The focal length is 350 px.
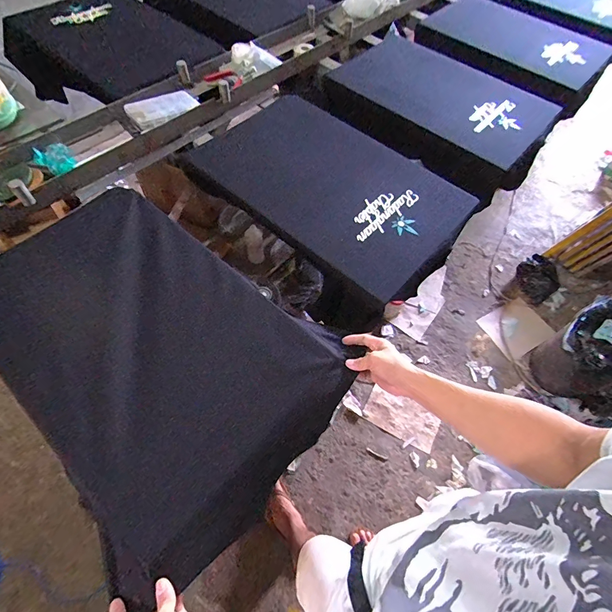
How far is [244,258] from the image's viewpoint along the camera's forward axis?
183.1cm

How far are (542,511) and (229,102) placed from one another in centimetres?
112.3

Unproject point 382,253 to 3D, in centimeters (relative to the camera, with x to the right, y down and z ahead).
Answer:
(17.4, -12.1, 80.4)

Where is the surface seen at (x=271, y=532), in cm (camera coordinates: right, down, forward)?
(-12.1, 80.0, 124.1)

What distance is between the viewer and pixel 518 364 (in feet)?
5.484

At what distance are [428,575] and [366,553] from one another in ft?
0.706

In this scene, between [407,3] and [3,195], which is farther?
[407,3]

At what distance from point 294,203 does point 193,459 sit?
61.5 cm

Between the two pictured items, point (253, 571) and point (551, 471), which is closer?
point (551, 471)

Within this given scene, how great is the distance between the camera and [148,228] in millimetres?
757

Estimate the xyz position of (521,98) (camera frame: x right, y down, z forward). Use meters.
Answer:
(0.668, -0.644, 1.093)

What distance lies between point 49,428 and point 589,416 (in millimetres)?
1953

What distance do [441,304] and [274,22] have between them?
1401 mm

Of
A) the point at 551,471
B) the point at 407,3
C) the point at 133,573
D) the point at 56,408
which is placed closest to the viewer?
the point at 551,471

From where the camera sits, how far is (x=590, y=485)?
293mm

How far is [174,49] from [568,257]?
2.291 m

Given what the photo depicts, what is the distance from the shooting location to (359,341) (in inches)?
26.09

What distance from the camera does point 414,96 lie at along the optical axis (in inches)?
45.19

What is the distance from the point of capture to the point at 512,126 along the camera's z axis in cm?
101.2

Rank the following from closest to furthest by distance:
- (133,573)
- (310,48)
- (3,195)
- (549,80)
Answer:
(133,573) → (3,195) → (310,48) → (549,80)

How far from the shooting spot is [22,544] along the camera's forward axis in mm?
1181

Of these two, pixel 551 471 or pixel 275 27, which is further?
pixel 275 27

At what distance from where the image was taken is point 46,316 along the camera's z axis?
635 mm
